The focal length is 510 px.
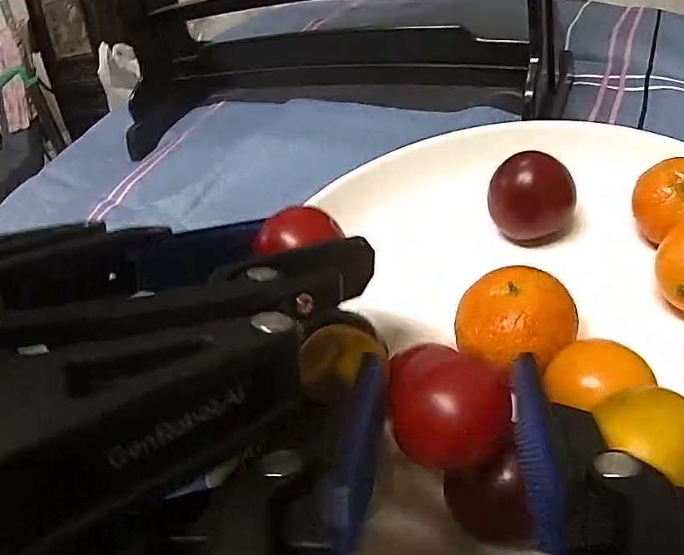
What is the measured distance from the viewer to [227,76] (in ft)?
1.334

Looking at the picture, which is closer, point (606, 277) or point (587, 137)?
point (606, 277)

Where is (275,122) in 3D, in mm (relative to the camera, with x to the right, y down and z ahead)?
(-54, -117, 380)

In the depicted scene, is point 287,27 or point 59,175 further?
point 287,27

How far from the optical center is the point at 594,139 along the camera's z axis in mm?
226

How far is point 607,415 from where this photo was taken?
0.358 ft

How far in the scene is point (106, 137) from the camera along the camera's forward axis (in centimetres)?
47.2

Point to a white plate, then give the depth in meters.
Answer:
[613,189], 0.222 meters

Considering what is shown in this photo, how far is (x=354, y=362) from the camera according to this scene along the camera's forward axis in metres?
0.155

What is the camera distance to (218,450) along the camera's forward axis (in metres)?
0.071

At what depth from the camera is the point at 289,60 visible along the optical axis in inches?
14.45

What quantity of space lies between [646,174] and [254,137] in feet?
0.904

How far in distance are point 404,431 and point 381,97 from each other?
313 mm

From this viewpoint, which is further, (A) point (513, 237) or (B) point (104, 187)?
(B) point (104, 187)

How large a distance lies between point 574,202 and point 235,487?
0.189 m

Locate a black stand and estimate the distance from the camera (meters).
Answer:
[323, 62], 0.354 meters

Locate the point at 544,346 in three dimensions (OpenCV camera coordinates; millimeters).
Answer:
(65, 23, 157)

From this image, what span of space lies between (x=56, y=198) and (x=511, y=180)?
1.272ft

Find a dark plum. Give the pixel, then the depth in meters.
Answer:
(530, 195), 0.204 meters

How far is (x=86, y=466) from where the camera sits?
2.20 inches

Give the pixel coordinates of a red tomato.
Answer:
(298, 229)
